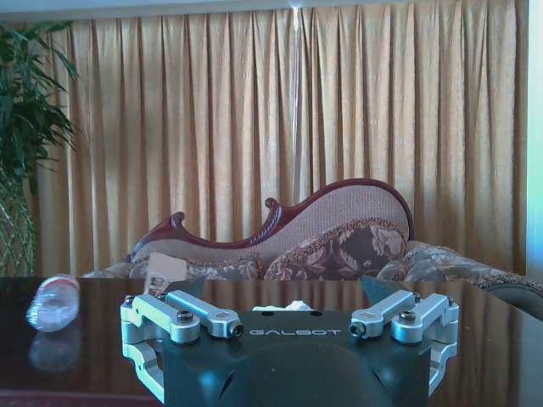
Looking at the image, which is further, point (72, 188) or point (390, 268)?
point (72, 188)

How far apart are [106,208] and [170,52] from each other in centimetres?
128.6

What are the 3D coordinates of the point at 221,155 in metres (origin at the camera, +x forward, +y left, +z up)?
(2.478, 0.342, 0.373)

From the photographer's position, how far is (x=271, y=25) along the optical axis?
2.417 metres

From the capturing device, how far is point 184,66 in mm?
2486

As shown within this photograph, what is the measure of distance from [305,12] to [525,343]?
2.541m

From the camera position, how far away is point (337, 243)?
1651 millimetres

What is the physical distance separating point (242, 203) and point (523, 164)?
201.7 centimetres

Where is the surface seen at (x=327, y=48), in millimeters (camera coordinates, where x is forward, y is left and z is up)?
(2429, -436, 1155)

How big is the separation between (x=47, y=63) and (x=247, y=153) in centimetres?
169.7

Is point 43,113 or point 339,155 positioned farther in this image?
point 339,155

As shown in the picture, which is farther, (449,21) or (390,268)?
(449,21)

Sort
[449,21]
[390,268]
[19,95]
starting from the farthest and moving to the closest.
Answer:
[449,21], [19,95], [390,268]

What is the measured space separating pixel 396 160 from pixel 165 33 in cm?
197.4

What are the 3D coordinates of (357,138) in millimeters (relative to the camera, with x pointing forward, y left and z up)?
(2444, -662, 494)

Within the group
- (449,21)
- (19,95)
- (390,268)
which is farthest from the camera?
(449,21)

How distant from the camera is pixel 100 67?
8.292 feet

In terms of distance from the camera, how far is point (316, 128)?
2.451 meters

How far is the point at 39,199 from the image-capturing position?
2593 millimetres

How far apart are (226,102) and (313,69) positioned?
68.0 cm

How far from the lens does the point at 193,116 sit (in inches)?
98.35

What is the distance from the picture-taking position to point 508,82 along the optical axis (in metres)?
2.327

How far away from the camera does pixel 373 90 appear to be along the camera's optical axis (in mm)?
2427
